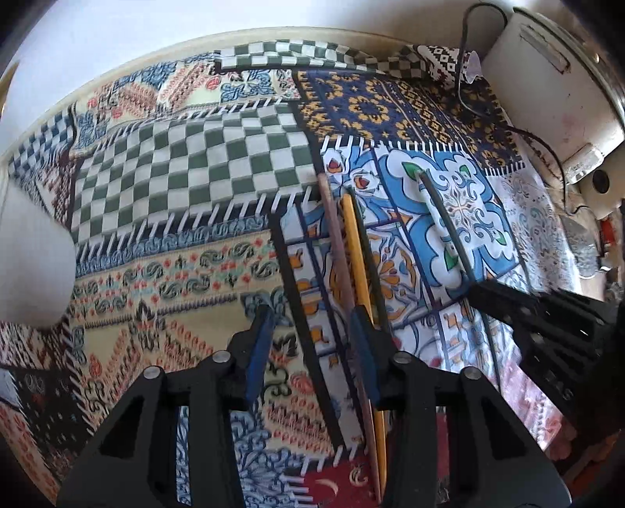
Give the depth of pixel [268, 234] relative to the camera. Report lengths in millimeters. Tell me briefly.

From the lens, pixel [268, 234] is about 140 mm away.

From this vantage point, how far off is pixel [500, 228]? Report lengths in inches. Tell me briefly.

The camera is separated from pixel [500, 228] by 6.9 in.

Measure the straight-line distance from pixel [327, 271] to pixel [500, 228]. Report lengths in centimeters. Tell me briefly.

A straight line from pixel [327, 271] to pixel [500, 228] would be 17.4 cm long.

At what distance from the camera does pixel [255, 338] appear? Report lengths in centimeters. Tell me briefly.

Measured from the camera, pixel [255, 338] is 8.9 cm away.

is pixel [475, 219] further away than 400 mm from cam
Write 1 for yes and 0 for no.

0

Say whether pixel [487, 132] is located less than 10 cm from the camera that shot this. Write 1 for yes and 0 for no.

0

